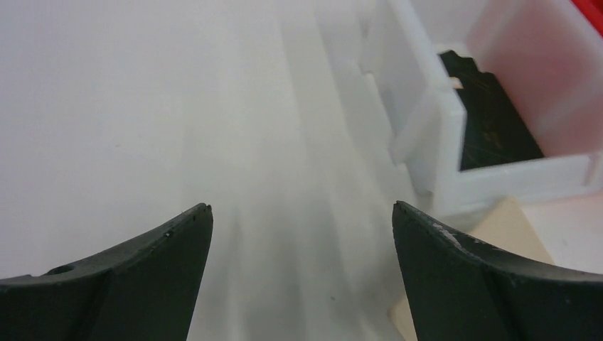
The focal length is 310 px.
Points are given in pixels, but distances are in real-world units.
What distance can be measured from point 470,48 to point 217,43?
230 mm

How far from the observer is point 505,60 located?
26.0 cm

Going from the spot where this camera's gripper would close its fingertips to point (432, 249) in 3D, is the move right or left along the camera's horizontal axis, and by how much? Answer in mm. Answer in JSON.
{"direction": "right", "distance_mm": 44}

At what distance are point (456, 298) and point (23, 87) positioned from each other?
0.33 m

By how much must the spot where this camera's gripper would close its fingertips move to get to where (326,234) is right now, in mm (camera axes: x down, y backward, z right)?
(23, -53, 15)

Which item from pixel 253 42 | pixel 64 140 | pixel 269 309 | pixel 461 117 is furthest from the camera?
pixel 253 42

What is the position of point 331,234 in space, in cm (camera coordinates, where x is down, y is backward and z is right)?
(4.2, -20.3, 1.7)

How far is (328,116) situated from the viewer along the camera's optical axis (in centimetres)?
24.6

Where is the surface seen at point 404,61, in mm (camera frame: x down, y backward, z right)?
(-72, -200, 64)

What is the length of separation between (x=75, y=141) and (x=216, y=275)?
14.9 centimetres

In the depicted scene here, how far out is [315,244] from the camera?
0.655 ft

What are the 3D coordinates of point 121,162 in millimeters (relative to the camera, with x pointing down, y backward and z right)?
(-7, -219, -132)

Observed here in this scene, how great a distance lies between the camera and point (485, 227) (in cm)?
18.2

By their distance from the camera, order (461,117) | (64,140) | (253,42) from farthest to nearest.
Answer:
(253,42) > (64,140) > (461,117)

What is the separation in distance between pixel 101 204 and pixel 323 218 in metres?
0.15

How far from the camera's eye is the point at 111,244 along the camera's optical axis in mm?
193

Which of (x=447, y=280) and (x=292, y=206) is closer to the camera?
(x=447, y=280)

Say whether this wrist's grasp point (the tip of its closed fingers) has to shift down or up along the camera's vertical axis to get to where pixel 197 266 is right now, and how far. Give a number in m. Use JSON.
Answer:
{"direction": "down", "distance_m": 0.021}

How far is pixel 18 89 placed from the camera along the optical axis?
0.24 metres

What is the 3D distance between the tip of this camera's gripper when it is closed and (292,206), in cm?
6.2

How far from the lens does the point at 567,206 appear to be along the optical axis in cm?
22.1

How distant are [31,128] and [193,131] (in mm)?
120

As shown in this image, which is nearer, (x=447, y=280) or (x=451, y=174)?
(x=447, y=280)

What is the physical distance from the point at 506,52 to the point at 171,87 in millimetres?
284

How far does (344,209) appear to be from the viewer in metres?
0.21

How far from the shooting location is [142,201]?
0.21 m

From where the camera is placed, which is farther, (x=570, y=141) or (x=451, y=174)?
(x=570, y=141)
